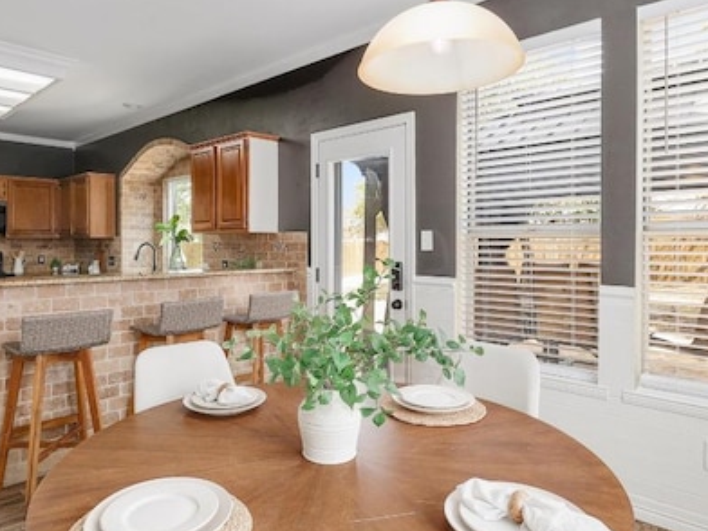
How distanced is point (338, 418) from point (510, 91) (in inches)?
95.5

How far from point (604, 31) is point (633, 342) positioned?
4.80 ft

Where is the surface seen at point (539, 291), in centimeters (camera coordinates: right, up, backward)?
(98, -14, -300)

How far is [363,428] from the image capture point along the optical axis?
1.50 meters

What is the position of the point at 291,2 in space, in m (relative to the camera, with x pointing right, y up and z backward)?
(-0.38, 1.55, -3.32)

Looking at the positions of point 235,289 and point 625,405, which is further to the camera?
point 235,289

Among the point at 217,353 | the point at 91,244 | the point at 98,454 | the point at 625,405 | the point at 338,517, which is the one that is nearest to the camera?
the point at 338,517

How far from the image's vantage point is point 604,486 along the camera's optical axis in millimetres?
1160

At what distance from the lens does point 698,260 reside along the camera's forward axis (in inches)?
98.9

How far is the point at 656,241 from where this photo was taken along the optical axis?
2.61 meters

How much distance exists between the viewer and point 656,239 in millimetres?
2614

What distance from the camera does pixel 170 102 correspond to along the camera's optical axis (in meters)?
5.44

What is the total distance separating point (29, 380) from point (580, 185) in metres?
3.06

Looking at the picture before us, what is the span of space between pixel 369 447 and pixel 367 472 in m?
0.16

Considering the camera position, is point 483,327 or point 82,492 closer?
point 82,492

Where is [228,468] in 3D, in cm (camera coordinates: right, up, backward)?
(-28, -45, -120)

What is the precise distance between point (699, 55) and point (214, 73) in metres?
3.46

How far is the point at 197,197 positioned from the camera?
4.74 meters

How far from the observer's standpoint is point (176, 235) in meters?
4.58

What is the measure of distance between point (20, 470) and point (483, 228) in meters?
2.89

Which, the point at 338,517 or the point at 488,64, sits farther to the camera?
the point at 488,64

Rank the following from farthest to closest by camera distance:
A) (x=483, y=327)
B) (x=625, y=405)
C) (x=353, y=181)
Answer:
(x=353, y=181), (x=483, y=327), (x=625, y=405)

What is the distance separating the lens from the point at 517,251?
3.07 m
